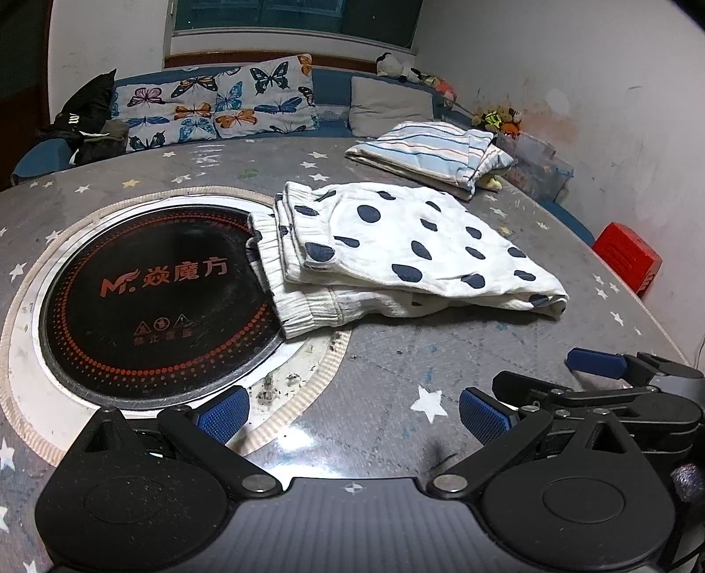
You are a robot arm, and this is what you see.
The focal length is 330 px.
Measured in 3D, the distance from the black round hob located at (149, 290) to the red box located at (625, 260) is 1532 mm.
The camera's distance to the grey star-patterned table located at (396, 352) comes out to 216 mm.
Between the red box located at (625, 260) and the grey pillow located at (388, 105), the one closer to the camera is the red box.
